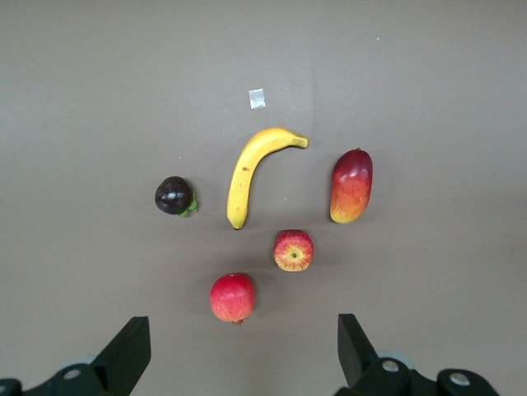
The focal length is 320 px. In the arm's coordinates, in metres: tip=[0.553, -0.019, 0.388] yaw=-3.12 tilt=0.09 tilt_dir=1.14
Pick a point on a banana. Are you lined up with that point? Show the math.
Banana: pixel (269, 140)
Going straight down, the gripper lands at: (269, 198)
Gap right in the picture ≈ 0.004 m
Gap up in the picture ≈ 0.099 m
Picture right, in the arm's axes = (cos(yaw), sin(yaw)) = (cos(-3.12), sin(-3.12)) = (-1.000, -0.022)
Picture up, in the arm's axes = (-sin(yaw), cos(yaw)) = (0.022, -1.000)
Move = gap right * picture right + gap up * picture up = 0.004 * (-1.000, -0.022) + 0.099 * (0.022, -1.000) = (-0.002, -0.099) m
New position = tip + move = (0.553, -0.019) + (-0.002, -0.099) = (0.551, -0.118) m
Length of the move = sqrt((-0.002)^2 + (-0.099)^2) = 0.099 m
Lined up (within 0.02 m)? 0.099 >= 0.02, so no
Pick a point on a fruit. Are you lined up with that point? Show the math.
Fruit: pixel (352, 177)
Going straight down, the gripper lands at: (269, 198)
Gap right in the picture ≈ 0.130 m
Gap up in the picture ≈ 0.039 m
Picture right, in the arm's axes = (cos(yaw), sin(yaw)) = (cos(-3.12), sin(-3.12)) = (-1.000, -0.022)
Picture up, in the arm's axes = (-sin(yaw), cos(yaw)) = (0.022, -1.000)
Move = gap right * picture right + gap up * picture up = 0.130 * (-1.000, -0.022) + 0.039 * (0.022, -1.000) = (-0.129, -0.042) m
New position = tip + move = (0.553, -0.019) + (-0.129, -0.042) = (0.424, -0.061) m
Length of the move = sqrt((-0.129)^2 + (-0.042)^2) = 0.136 m
Lined up (within 0.02 m)? 0.136 >= 0.02, so no
